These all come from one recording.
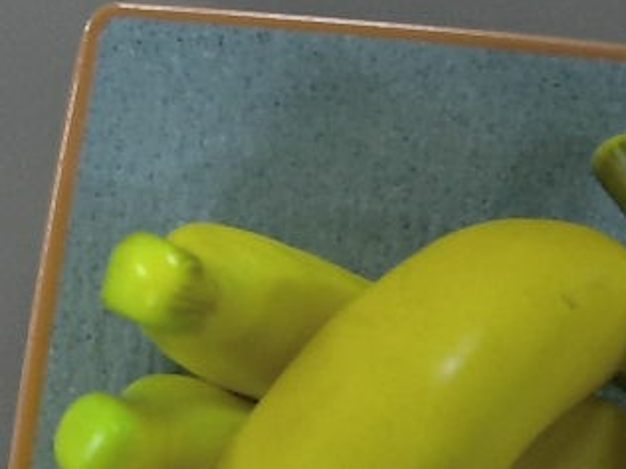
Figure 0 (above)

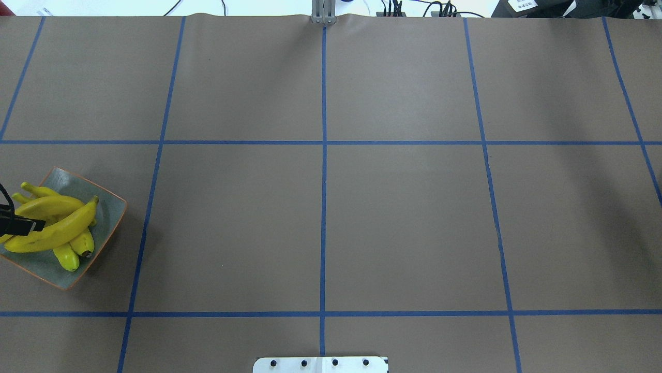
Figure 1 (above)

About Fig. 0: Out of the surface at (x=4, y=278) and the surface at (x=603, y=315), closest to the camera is the surface at (x=603, y=315).
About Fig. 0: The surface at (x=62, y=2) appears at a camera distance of 27cm.
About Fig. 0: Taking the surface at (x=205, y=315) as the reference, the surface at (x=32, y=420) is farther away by 4cm.
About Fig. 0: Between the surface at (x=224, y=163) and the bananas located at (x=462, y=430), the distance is 10cm.
